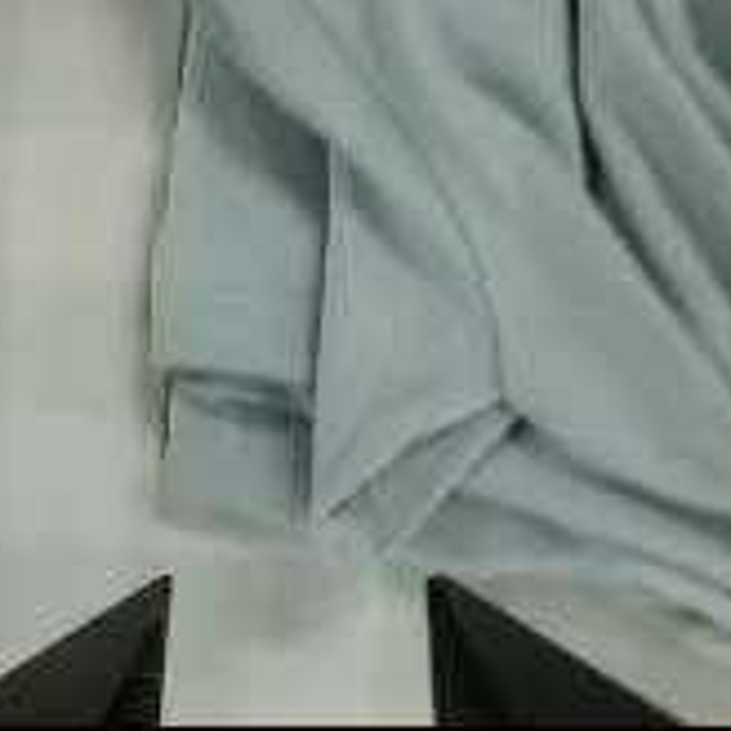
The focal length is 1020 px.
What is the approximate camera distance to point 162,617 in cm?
17.5

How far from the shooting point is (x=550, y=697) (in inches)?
5.52

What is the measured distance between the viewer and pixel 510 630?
0.166 m

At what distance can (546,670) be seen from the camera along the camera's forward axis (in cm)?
14.9

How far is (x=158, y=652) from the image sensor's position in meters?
0.176

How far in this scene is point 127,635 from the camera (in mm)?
159

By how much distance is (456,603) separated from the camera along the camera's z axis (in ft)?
0.585

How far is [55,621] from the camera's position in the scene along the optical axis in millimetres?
319
